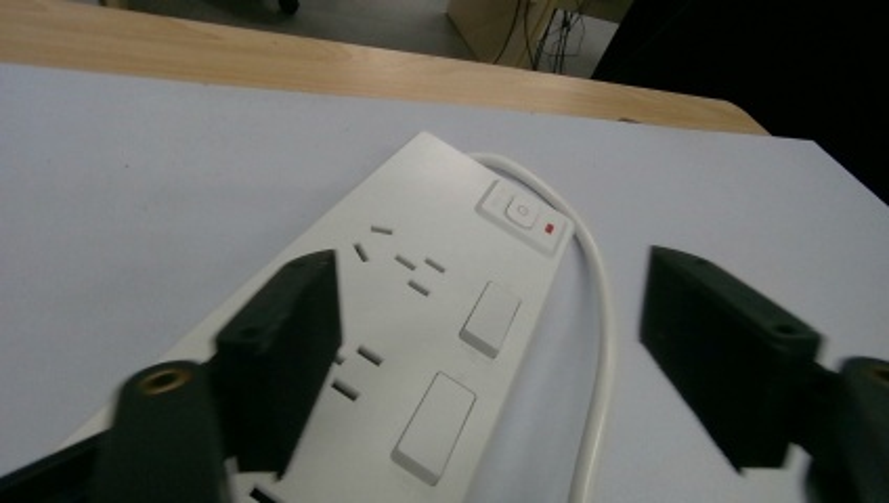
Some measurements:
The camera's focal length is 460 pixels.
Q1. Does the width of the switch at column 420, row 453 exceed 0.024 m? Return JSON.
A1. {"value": false}

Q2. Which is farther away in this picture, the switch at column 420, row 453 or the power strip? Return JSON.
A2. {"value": "power strip"}

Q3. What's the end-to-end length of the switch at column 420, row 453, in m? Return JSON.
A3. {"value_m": 0.028}

